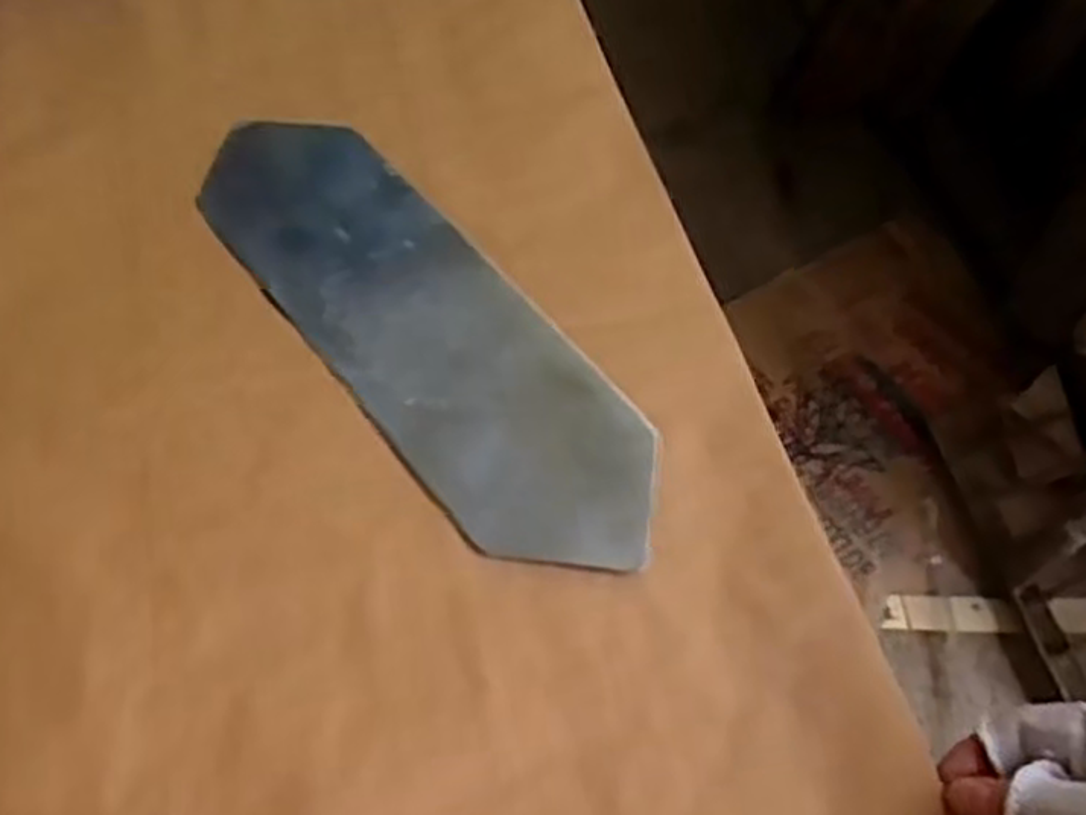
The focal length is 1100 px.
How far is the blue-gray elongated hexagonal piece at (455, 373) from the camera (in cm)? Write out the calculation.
Edge pixels: (222, 143), (643, 567)
Real size ≈ 28.8 cm
Size in the image = sqrt((643 - 222)^2 + (567 - 143)^2) = 598 px
Distance from the camera = focal length * real size / size in the image = 1100 * 28.8 / 598 = 53.0 cm
